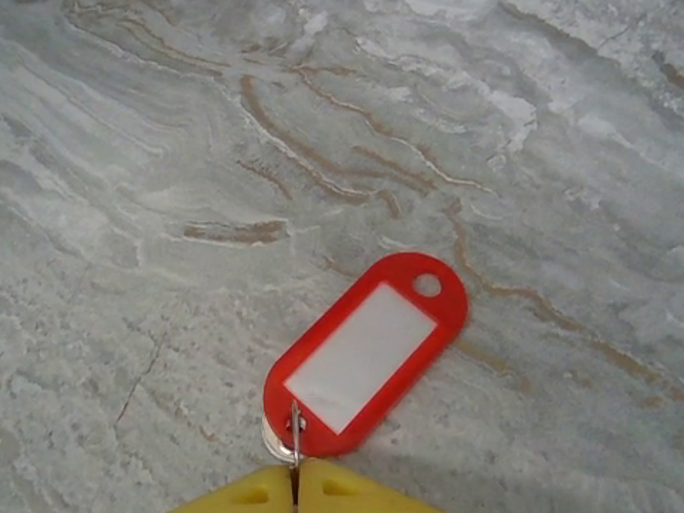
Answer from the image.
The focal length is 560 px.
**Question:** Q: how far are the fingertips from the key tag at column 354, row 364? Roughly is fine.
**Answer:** Something like 1 in.

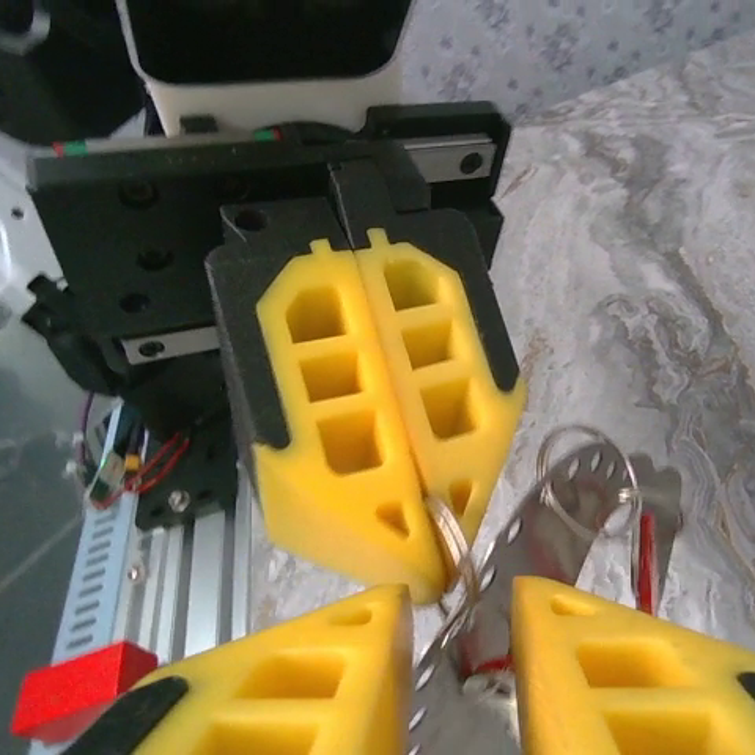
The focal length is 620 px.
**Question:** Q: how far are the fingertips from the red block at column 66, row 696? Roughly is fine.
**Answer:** Something like 13 in.

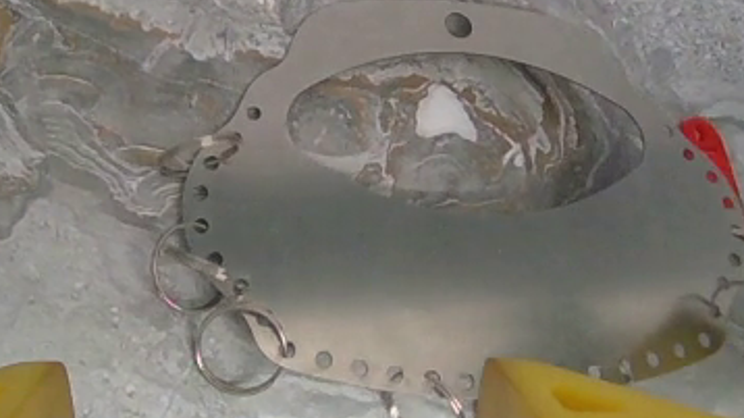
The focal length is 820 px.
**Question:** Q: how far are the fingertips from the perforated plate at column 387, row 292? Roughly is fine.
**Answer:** Something like 5 in.

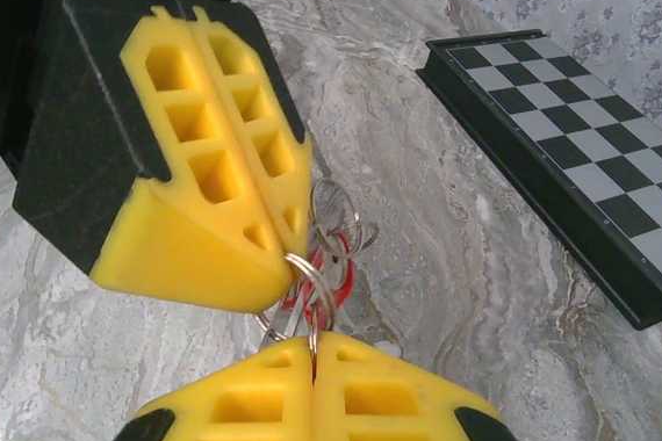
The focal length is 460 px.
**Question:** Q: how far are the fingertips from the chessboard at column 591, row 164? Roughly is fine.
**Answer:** Something like 17 in.

